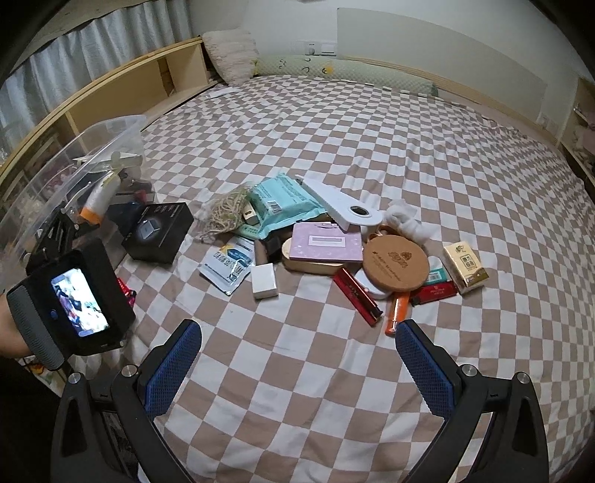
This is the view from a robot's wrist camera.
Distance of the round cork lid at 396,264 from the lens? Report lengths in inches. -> ~11.0 in
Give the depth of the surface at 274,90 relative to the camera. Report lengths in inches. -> ~29.9 in
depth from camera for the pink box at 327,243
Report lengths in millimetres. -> ~300 mm
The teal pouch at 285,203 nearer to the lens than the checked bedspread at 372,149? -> Yep
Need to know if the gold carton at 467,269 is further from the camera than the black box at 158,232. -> Nope
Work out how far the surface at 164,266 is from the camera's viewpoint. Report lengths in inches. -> ~12.8 in
